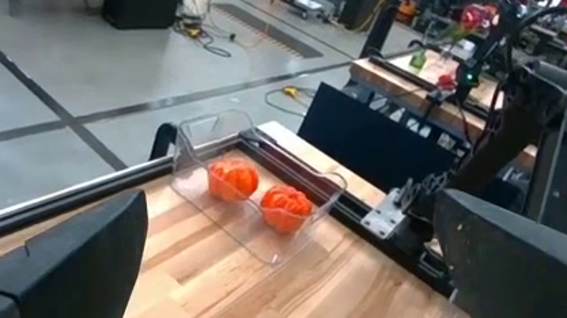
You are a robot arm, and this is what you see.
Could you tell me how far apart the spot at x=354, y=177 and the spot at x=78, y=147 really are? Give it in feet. I'd say 5.3 ft.
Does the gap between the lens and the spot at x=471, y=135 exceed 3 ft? yes
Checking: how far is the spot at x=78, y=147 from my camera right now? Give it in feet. Roughly 6.9 ft.
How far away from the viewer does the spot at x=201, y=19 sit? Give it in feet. Depth: 14.1 ft.
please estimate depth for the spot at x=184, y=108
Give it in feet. The camera is 9.2 ft from the spot at x=184, y=108.
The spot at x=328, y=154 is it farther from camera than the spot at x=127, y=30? no
